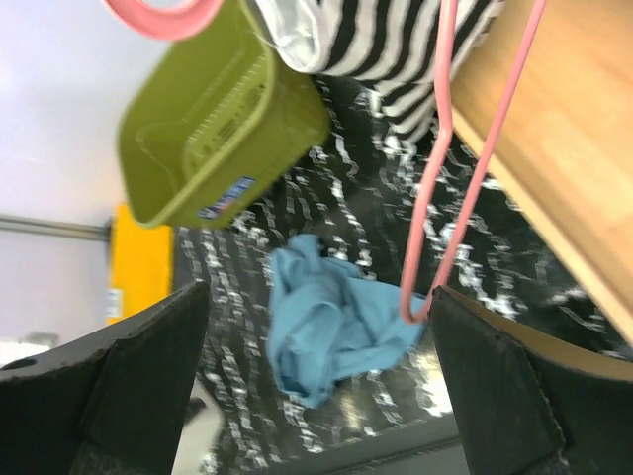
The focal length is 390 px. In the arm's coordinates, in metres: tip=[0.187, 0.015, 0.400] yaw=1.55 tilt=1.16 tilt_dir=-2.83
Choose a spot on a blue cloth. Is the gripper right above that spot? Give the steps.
Blue cloth: at (339, 329)
Spot straight below the gripper: (515, 304)
Gap right in the picture ≈ -0.215 m
Gap up in the picture ≈ -0.029 m
Picture right, in the arm's axes = (cos(yaw), sin(yaw)) = (cos(1.55), sin(1.55)) = (0.021, 1.000)
Picture up, in the arm's axes = (-sin(yaw), cos(yaw)) = (-1.000, 0.021)
Move = gap right × picture right + gap up × picture up = -0.215 × (0.021, 1.000) + (-0.029) × (-1.000, 0.021) = (0.024, -0.216) m
Target = tip + move = (0.187, 0.015) + (0.024, -0.216) = (0.211, -0.201) m
Distance to move = √(0.024² + (-0.216)²) = 0.217 m
Lined up (within 0.02 m)? 0.217 ≥ 0.02, so no
